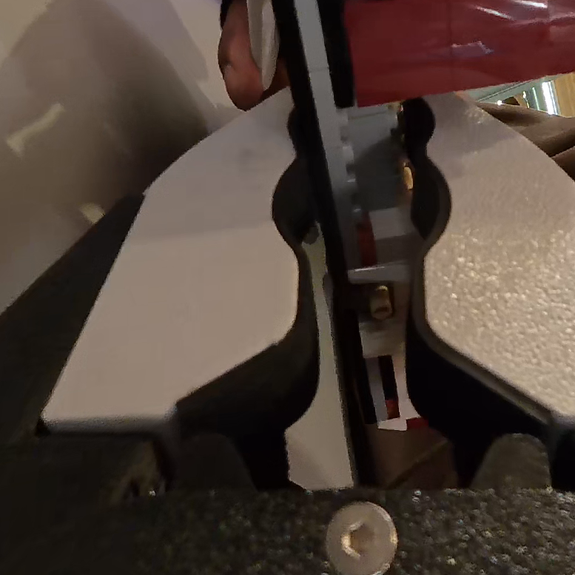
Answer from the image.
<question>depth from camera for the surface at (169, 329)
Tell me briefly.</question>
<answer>About 7.8 centimeters from the camera.</answer>
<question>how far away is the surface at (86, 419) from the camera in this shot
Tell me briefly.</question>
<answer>7.2 centimeters, roughly.</answer>
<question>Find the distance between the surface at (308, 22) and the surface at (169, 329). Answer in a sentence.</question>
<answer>My estimate is 4.8 centimeters.</answer>
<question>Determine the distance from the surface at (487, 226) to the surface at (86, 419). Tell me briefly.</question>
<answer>Approximately 5.6 centimeters.</answer>
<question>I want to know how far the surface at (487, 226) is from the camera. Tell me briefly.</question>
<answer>8.5 centimeters.</answer>
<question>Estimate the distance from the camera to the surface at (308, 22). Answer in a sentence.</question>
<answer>It's roughly 8.5 centimeters from the lens.</answer>
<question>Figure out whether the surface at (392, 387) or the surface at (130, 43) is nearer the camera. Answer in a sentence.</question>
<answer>The surface at (392, 387) is nearer the lens.</answer>
